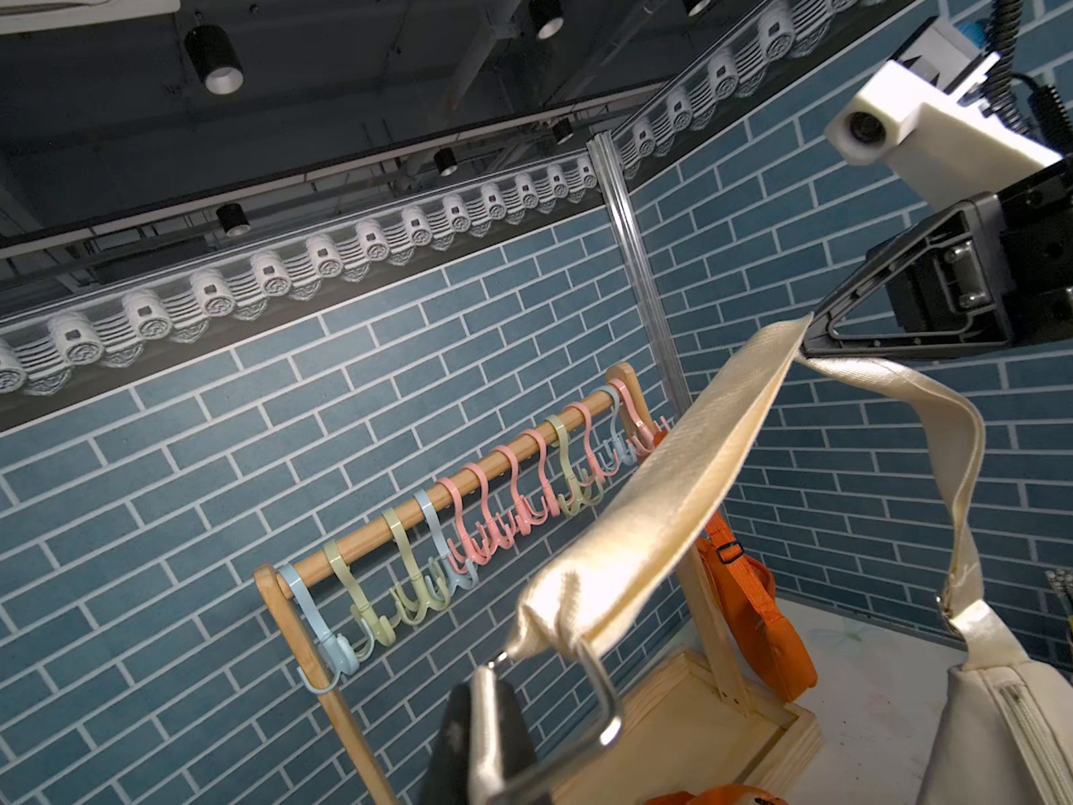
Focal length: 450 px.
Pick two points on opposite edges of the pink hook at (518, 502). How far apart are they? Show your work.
Actual span ≈ 11.1 cm
Edges: (504, 445), (527, 534)
Span in pixels = √((527 − 504)² + (534 − 445)²) = 92 px
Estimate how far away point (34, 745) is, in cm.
52.5
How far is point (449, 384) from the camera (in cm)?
76.6
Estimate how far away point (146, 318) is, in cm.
55.8
